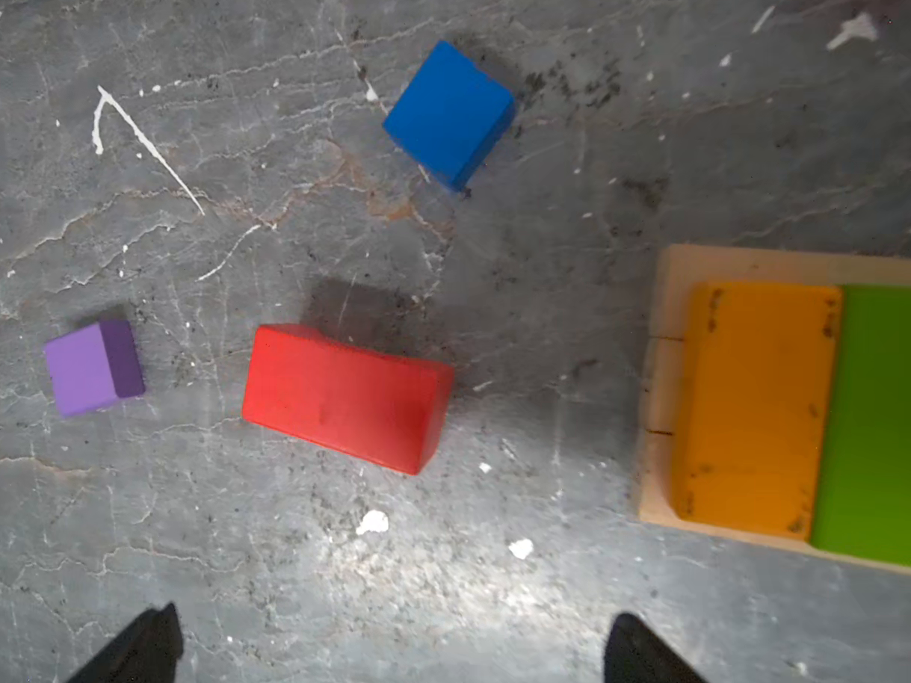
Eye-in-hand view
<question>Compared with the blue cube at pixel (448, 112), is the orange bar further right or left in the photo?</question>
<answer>right</answer>
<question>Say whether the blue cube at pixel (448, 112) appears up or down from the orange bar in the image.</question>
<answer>up</answer>
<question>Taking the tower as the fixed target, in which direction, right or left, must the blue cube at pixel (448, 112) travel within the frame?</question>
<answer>right</answer>
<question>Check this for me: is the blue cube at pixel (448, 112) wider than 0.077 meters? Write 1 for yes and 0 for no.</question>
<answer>0</answer>
